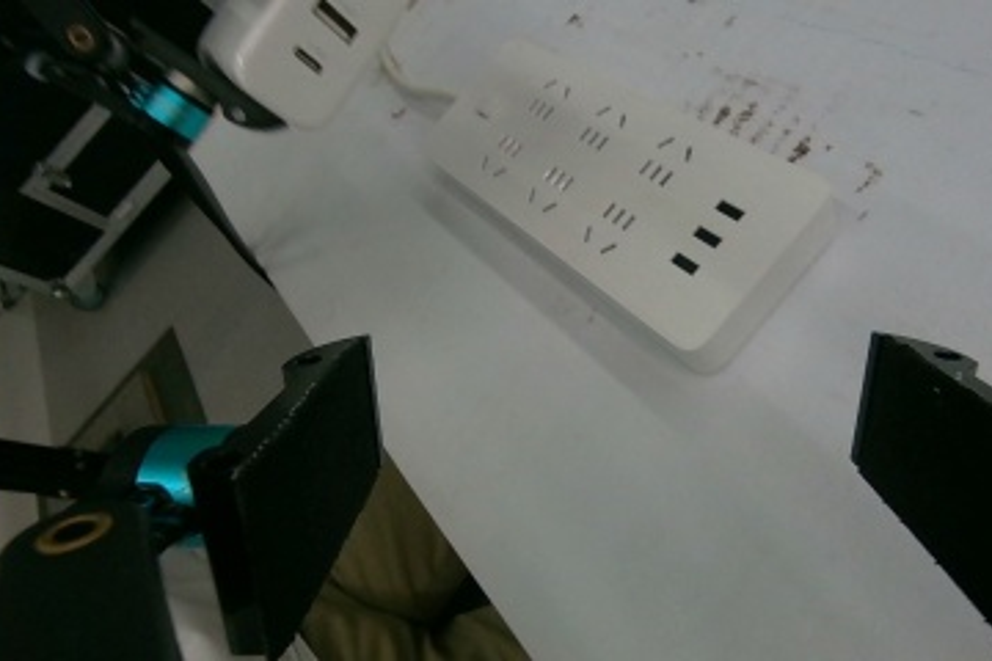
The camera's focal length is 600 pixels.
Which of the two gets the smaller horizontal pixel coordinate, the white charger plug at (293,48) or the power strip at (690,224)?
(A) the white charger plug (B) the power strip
A
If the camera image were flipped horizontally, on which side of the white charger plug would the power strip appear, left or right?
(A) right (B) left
B
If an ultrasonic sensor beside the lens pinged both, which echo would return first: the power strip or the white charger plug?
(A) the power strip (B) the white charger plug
B
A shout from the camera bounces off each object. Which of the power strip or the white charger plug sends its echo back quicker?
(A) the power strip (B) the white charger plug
B
